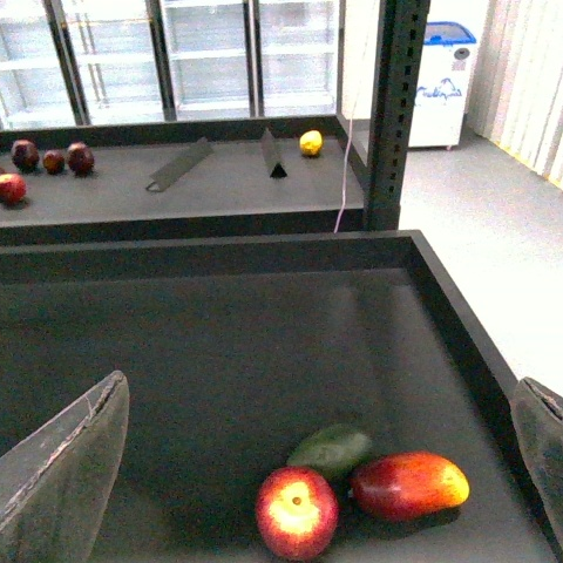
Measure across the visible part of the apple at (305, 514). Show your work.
Real size ≈ 7.8 cm
Opposite edges: (256, 514), (338, 514)
Apparent size = 338 − 256 = 82 px
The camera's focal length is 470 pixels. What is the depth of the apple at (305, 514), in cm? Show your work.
Depth = focal length × real size ÷ apparent size = 470 × 7.8 ÷ 82 = 44.7 cm
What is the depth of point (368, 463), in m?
0.499
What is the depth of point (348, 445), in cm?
51.3
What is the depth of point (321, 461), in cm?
50.2
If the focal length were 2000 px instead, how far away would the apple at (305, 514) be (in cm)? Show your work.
Depth = focal length × real size ÷ apparent size = 2000 × 7.8 ÷ 82 = 190.2 cm
